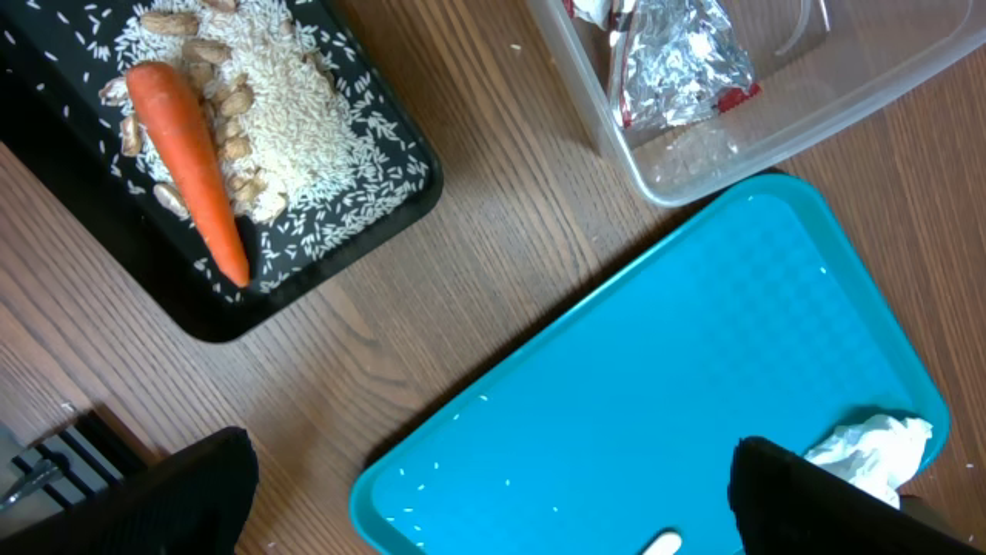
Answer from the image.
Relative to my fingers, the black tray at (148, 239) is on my left.
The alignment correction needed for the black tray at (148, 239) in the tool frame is 21 centimetres left and 4 centimetres down.
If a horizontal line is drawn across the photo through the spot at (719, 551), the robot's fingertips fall above it.
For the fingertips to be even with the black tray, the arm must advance 22 centimetres.
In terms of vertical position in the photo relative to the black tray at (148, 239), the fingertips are further down.
